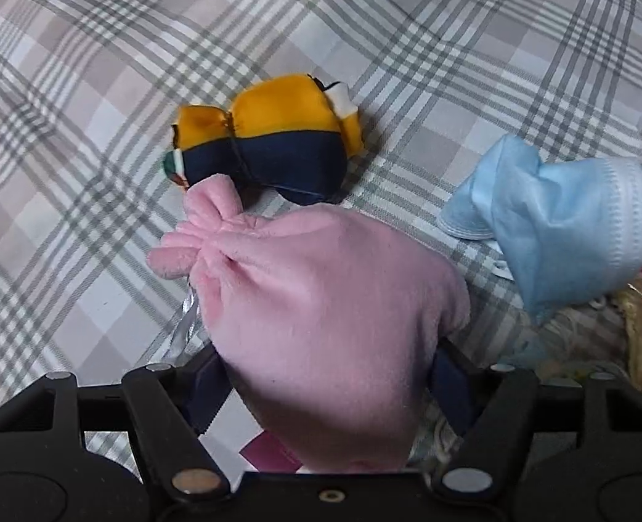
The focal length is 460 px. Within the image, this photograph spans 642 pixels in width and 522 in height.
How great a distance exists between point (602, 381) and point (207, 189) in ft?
0.446

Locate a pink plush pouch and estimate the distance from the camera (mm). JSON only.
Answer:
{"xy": [324, 305], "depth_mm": 116}

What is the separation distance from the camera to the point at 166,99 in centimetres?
23.2

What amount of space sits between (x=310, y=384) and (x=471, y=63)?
219 mm

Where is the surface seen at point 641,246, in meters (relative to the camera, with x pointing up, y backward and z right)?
(0.004, -0.127, 0.107)

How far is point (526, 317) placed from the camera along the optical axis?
0.191 m

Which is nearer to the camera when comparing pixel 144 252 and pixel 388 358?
pixel 388 358

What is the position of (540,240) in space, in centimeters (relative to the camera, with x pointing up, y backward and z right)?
(0.6, -14.2, 7.3)

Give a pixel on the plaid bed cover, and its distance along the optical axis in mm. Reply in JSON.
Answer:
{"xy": [96, 40], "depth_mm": 238}

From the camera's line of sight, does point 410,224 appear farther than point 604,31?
No

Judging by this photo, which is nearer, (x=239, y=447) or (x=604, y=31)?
(x=239, y=447)

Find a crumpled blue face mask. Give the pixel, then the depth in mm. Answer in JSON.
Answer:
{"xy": [564, 219], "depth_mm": 133}

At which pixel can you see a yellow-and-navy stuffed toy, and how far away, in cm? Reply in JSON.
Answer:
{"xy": [268, 139], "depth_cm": 19.4}

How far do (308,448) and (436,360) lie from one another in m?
0.042

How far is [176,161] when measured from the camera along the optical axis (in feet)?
0.651

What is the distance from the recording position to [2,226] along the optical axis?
0.220 metres

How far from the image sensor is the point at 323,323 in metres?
0.114

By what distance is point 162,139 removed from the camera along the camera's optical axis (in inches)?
9.09

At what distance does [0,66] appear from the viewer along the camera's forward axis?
257mm

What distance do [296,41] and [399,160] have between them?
0.302 feet

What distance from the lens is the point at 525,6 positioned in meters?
0.261
